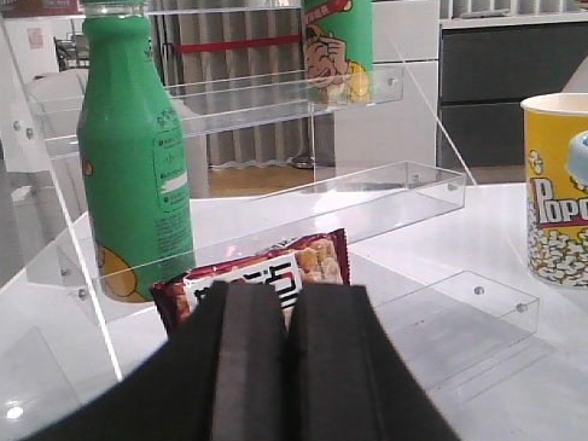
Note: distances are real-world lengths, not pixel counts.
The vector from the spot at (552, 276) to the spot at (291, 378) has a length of 22.5 inches.
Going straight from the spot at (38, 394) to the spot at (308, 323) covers 17.4 inches.
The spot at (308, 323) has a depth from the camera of 3.9 inches.
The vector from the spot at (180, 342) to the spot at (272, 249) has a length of 12.2 inches.
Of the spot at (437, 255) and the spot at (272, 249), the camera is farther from the spot at (437, 255).
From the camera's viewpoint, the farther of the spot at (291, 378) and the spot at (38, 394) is the spot at (38, 394).
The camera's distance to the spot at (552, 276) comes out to 23.6 inches.
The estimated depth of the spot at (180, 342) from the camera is 3.6 inches.
